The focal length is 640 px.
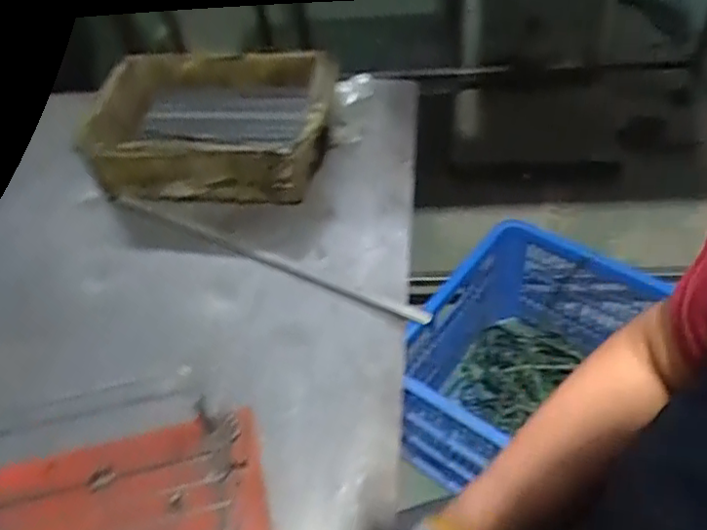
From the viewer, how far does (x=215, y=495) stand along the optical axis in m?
0.45

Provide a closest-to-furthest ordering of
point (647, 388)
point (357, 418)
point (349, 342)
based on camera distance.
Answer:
point (647, 388) < point (357, 418) < point (349, 342)

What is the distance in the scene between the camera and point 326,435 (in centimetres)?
49.0

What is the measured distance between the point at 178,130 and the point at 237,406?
0.33 meters

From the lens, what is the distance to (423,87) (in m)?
1.59

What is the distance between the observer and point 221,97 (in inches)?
29.53

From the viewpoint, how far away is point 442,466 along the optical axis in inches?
43.85

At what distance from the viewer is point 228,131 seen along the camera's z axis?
0.68m

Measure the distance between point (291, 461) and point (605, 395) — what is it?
0.767 feet

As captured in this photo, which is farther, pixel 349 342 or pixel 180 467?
pixel 349 342

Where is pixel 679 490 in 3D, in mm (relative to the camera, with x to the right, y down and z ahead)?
(137, 95, 266)

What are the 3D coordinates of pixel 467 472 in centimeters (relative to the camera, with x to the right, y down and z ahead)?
(18.8, 34.1, 104.6)

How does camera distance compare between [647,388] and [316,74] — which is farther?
[316,74]

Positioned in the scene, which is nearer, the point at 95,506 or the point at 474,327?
the point at 95,506

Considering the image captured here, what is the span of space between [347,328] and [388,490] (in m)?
0.15

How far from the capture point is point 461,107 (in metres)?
1.62

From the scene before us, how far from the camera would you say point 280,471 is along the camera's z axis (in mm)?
472

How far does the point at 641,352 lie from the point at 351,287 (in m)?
0.27

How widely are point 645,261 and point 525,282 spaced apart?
0.42 meters

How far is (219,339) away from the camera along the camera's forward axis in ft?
1.78

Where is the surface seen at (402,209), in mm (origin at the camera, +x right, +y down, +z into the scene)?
(49, -56, 644)

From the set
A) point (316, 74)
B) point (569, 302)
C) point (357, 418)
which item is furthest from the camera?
point (569, 302)

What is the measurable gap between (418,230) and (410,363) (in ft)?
1.49
